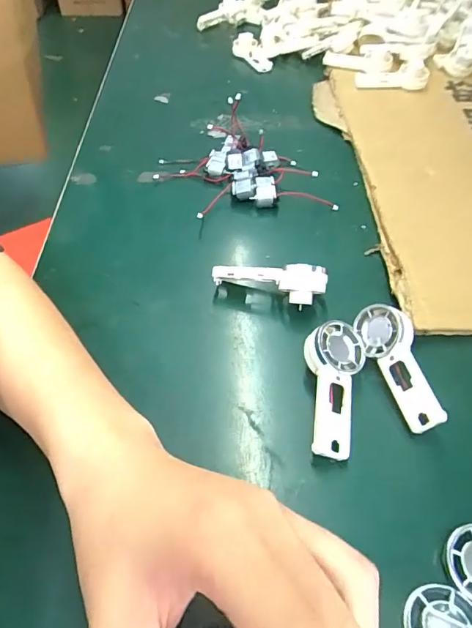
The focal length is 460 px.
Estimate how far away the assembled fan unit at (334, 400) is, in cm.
30.6
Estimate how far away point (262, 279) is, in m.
0.359
